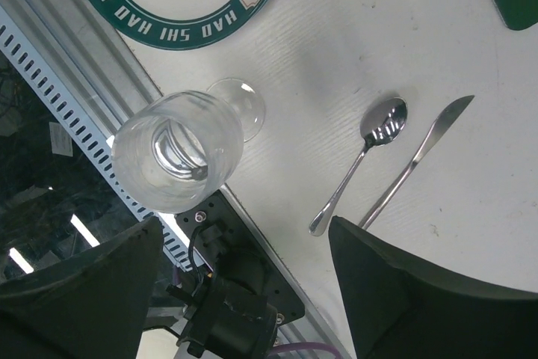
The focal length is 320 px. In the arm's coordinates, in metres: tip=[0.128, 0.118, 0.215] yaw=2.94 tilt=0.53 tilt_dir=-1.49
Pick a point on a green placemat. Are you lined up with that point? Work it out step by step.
Green placemat: at (524, 16)
Going straight down, the gripper lands at: (275, 126)
Error right in the picture ≈ 0.205 m
Error up in the picture ≈ 0.098 m
Picture right, in the arm's axes = (cos(yaw), sin(yaw)) = (cos(2.94), sin(2.94)) = (-0.980, 0.200)
Picture up, in the arm's axes = (-sin(yaw), cos(yaw)) = (-0.200, -0.980)
Move = error right · picture right + error up · picture up = 0.205 · (-0.980, 0.200) + 0.098 · (-0.200, -0.980) = (-0.221, -0.055) m
New position = tip + move = (0.128, 0.118) + (-0.221, -0.055) = (-0.093, 0.063) m
Length of the move = √((-0.221)² + (-0.055)²) = 0.228 m
Lined up (within 0.02 m)? 0.228 ≥ 0.02, so no
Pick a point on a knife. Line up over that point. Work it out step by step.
Knife: at (453, 110)
Going straight down, the gripper lands at: (275, 126)
Error right in the picture ≈ 0.168 m
Error up in the picture ≈ 0.021 m
Picture right, in the arm's axes = (cos(yaw), sin(yaw)) = (cos(2.94), sin(2.94)) = (-0.980, 0.200)
Picture up, in the arm's axes = (-sin(yaw), cos(yaw)) = (-0.200, -0.980)
Move = error right · picture right + error up · picture up = 0.168 · (-0.980, 0.200) + 0.021 · (-0.200, -0.980) = (-0.169, 0.013) m
New position = tip + move = (0.128, 0.118) + (-0.169, 0.013) = (-0.041, 0.131) m
Length of the move = √((-0.169)² + 0.013²) = 0.169 m
Lined up already (within 0.02 m)? 0.169 ≥ 0.02, so no
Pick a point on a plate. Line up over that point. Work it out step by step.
Plate: at (167, 24)
Going straight down, the gripper lands at: (275, 126)
Error right in the picture ≈ -0.101 m
Error up in the picture ≈ 0.097 m
Picture right, in the arm's axes = (cos(yaw), sin(yaw)) = (cos(2.94), sin(2.94)) = (-0.980, 0.200)
Picture up, in the arm's axes = (-sin(yaw), cos(yaw)) = (-0.200, -0.980)
Move = error right · picture right + error up · picture up = -0.101 · (-0.980, 0.200) + 0.097 · (-0.200, -0.980) = (0.080, -0.115) m
New position = tip + move = (0.128, 0.118) + (0.080, -0.115) = (0.208, 0.003) m
Length of the move = √(0.080² + (-0.115)²) = 0.140 m
Lined up already (within 0.02 m)? 0.140 ≥ 0.02, so no
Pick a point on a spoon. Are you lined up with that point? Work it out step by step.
Spoon: at (383, 121)
Going straight down, the gripper lands at: (275, 126)
Error right in the picture ≈ 0.102 m
Error up in the picture ≈ 0.012 m
Picture right, in the arm's axes = (cos(yaw), sin(yaw)) = (cos(2.94), sin(2.94)) = (-0.980, 0.200)
Picture up, in the arm's axes = (-sin(yaw), cos(yaw)) = (-0.200, -0.980)
Move = error right · picture right + error up · picture up = 0.102 · (-0.980, 0.200) + 0.012 · (-0.200, -0.980) = (-0.102, 0.009) m
New position = tip + move = (0.128, 0.118) + (-0.102, 0.009) = (0.026, 0.127) m
Length of the move = √((-0.102)² + 0.009²) = 0.102 m
Lined up (within 0.02 m)? 0.102 ≥ 0.02, so no
